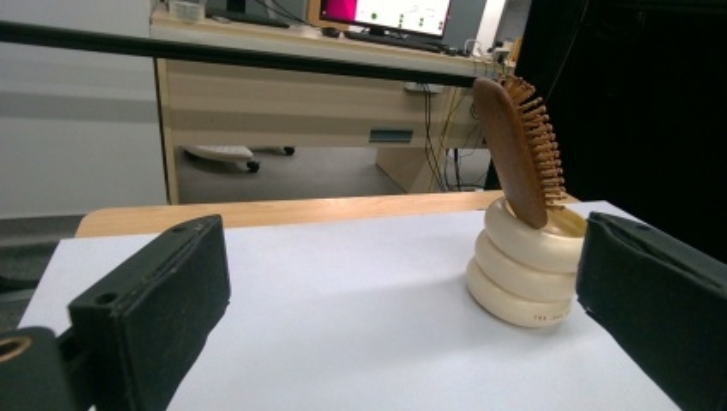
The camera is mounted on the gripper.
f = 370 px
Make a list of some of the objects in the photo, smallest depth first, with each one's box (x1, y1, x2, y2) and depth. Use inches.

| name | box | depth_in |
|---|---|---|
| wooden hairbrush | [473, 75, 566, 229] | 10.4 |
| white office chair base | [466, 197, 586, 327] | 12.7 |
| beige desk | [151, 7, 496, 204] | 51.7 |
| computer monitor | [516, 0, 727, 262] | 53.3 |
| black keyboard | [343, 31, 441, 53] | 63.0 |
| white office chair base | [183, 146, 259, 173] | 73.8 |

